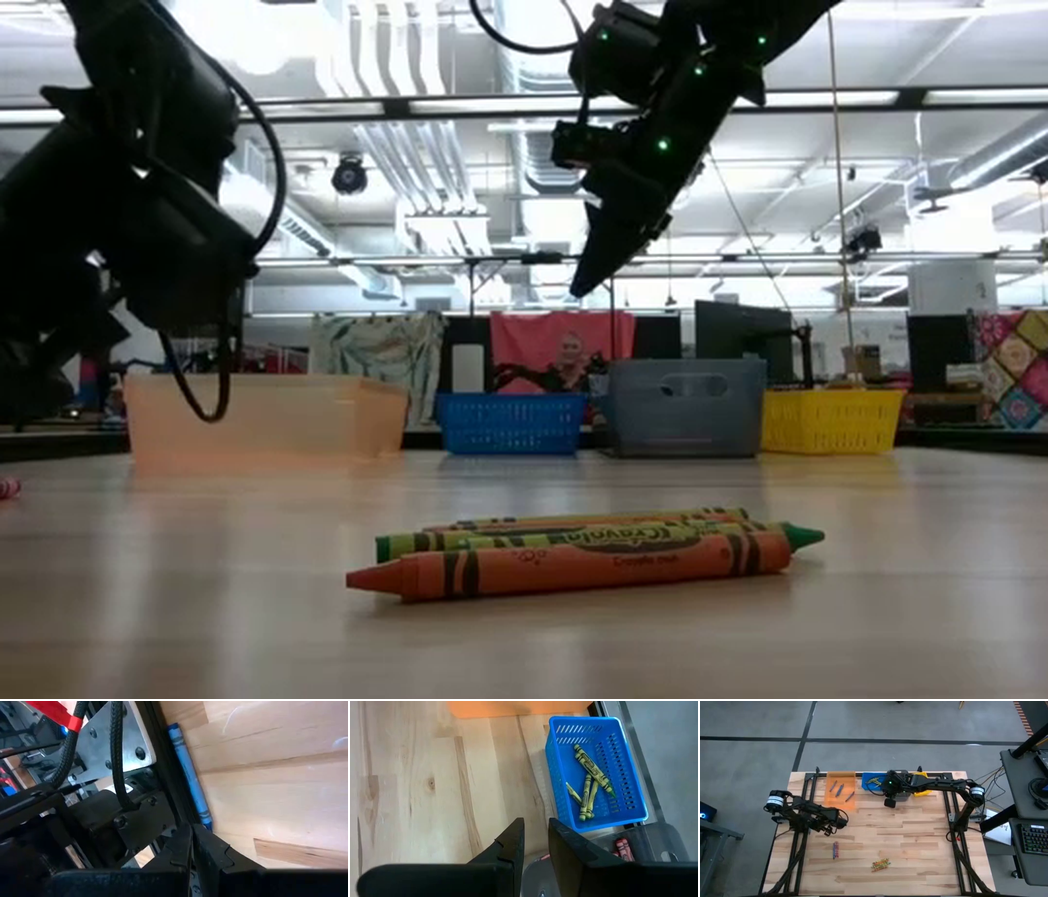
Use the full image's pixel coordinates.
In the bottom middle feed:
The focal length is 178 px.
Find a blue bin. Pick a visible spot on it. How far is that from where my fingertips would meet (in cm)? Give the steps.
Where the fingertips would meet: pixel (540, 828), depth ≈ 10.9 cm
Blue bin: pixel (632, 794), depth ≈ 24.5 cm
Forward = object depth - fingertip depth = 24.5 - 10.9 = 13.6 cm
Right of the fingertips ≈ 14.3 cm
Down from the fingertips ≈ -2.3 cm
Straight-line distance = sqrt(forward^2 + right^2 + down^2) = sqrt(13.6^2 + 14.3^2 + (-2.3)^2) = 19.9 cm
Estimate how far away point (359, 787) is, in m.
0.214
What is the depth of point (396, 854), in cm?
20.7
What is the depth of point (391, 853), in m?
0.206
